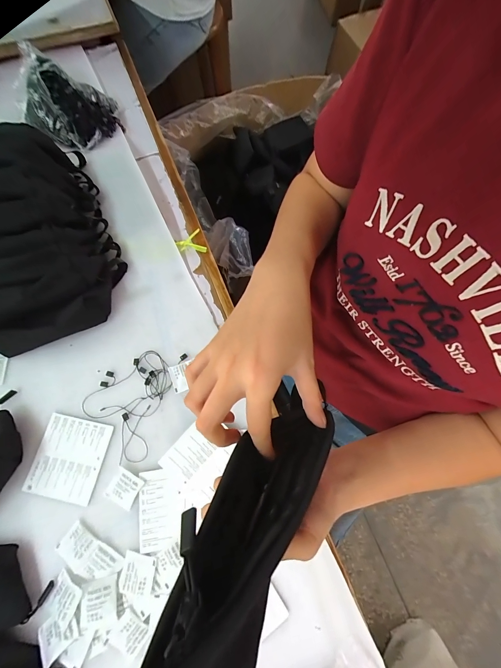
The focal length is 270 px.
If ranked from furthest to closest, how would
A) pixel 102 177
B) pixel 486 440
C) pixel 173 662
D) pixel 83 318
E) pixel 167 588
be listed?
pixel 102 177, pixel 83 318, pixel 167 588, pixel 486 440, pixel 173 662

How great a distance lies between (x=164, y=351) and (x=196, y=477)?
180mm

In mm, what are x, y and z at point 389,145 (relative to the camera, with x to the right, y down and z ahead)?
(102, -138, 195)

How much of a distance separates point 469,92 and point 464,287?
113mm

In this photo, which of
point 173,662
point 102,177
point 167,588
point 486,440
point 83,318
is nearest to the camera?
point 173,662

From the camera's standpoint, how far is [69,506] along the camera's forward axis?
0.34 m

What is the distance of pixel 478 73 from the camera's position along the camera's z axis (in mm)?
146

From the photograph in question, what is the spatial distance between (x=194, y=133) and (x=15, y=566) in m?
0.96

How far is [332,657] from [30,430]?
1.541 feet

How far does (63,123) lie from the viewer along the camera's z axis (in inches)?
19.02

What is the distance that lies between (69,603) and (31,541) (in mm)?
87

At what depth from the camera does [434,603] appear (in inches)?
36.26

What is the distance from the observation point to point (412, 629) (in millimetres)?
891

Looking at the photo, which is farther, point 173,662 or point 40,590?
point 40,590

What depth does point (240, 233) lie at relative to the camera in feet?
2.01

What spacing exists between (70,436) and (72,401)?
0.157 ft

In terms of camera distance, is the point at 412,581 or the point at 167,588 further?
the point at 412,581

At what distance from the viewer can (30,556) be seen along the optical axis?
0.33 m

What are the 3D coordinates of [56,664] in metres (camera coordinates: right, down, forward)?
(-0.212, 0.360, 0.289)

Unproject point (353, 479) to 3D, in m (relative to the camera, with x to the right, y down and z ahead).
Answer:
(0.097, 0.136, 0.248)

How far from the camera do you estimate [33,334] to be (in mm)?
373

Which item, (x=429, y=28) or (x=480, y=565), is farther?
(x=480, y=565)

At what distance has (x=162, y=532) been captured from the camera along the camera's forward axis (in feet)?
1.09
